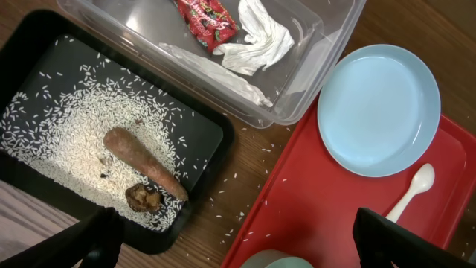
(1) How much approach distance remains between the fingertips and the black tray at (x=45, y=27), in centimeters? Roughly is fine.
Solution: 25 centimeters
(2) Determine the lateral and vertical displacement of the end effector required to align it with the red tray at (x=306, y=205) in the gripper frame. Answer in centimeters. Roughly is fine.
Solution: right: 10 centimeters / down: 17 centimeters
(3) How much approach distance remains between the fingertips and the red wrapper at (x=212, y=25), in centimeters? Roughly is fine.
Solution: 27 centimeters
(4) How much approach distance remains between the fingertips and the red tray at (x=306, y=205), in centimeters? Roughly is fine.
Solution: 20 centimeters
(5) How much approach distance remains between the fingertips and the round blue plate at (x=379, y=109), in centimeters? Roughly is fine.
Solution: 27 centimeters
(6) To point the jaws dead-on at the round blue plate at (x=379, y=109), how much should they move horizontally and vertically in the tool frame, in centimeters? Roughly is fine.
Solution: right: 21 centimeters / down: 5 centimeters
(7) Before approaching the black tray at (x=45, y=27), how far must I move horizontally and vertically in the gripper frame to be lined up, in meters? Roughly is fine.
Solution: left: 0.23 meters / up: 0.06 meters
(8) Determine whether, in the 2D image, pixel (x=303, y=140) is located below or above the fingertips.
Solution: above
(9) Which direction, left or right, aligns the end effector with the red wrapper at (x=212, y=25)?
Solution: left
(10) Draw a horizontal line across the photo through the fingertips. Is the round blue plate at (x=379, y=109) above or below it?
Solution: above
